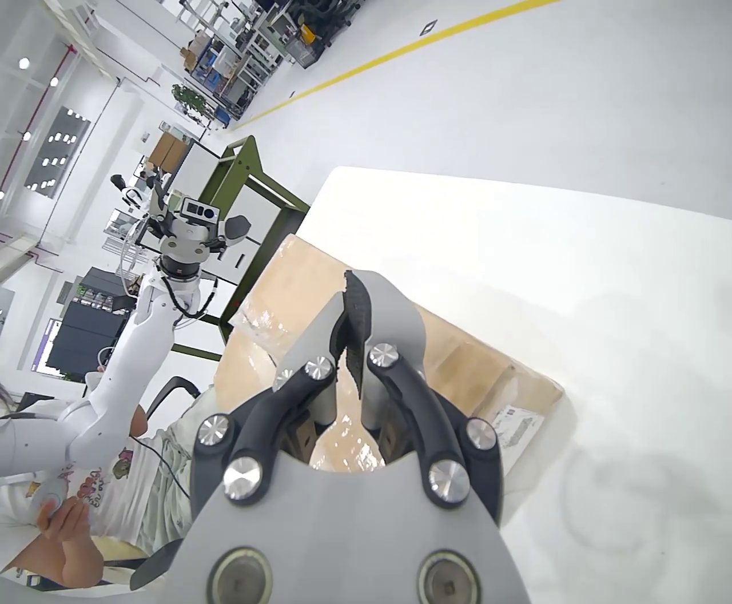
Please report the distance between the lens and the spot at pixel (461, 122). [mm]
1342 millimeters
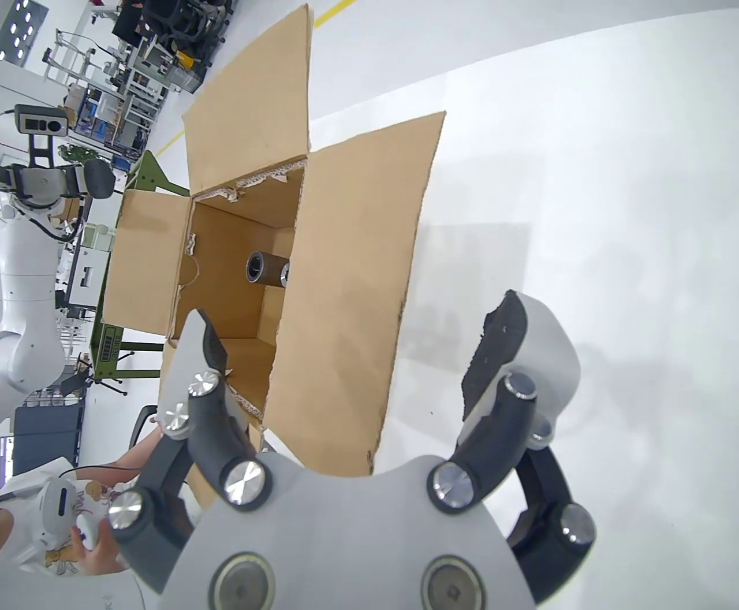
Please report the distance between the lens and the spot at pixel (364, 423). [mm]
152 millimeters
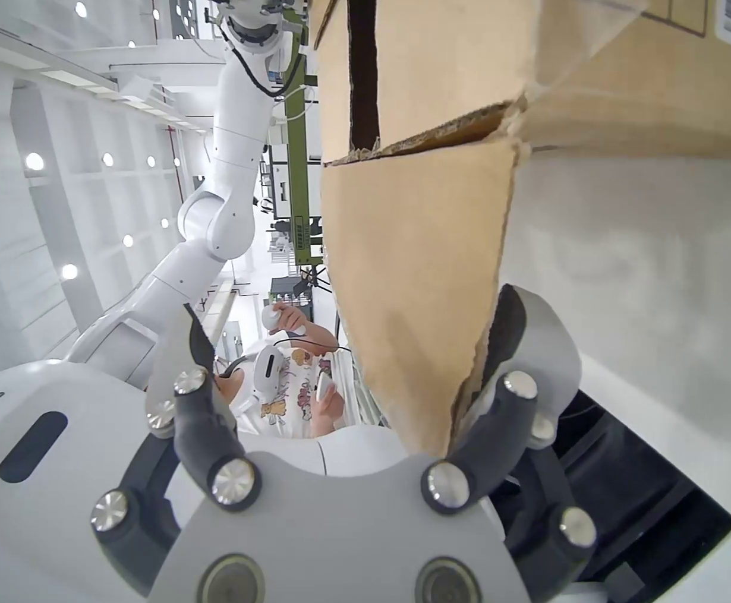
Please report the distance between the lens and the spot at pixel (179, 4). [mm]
4065 millimeters
